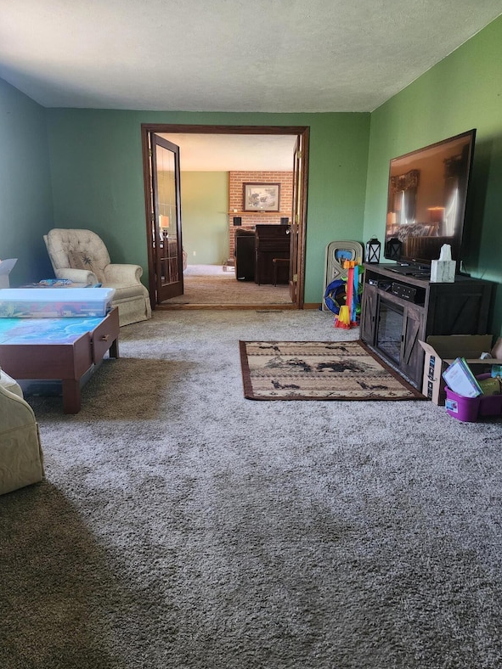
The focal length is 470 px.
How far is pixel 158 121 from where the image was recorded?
5383 mm

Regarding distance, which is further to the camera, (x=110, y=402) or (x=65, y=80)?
(x=65, y=80)

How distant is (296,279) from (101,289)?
2950 mm

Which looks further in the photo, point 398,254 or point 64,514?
point 398,254

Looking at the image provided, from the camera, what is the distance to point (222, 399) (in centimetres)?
278

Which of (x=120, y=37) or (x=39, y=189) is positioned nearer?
(x=120, y=37)

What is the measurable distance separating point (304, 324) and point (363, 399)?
7.03ft

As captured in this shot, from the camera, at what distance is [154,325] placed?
15.9 feet

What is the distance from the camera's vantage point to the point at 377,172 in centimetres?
528

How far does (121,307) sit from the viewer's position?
4.72 meters

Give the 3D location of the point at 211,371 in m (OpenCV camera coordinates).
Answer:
(-0.28, 0.26, 3.31)

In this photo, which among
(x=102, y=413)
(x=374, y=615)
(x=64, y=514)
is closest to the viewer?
(x=374, y=615)

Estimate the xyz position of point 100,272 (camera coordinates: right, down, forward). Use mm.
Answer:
(-1677, -696, 5204)

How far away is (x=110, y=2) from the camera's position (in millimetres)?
2722

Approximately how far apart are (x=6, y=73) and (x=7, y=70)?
0.12 meters

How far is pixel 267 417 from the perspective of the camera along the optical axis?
253cm

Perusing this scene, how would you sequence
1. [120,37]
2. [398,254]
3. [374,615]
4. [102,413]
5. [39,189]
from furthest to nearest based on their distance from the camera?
1. [39,189]
2. [398,254]
3. [120,37]
4. [102,413]
5. [374,615]

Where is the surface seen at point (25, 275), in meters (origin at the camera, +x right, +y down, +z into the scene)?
(-2.30, -0.60, 4.74)

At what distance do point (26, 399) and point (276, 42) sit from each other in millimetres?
2925

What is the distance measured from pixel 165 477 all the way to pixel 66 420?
32.9 inches

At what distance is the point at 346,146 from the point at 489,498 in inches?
186

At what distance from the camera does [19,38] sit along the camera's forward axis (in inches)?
129

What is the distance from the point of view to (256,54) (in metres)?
3.57
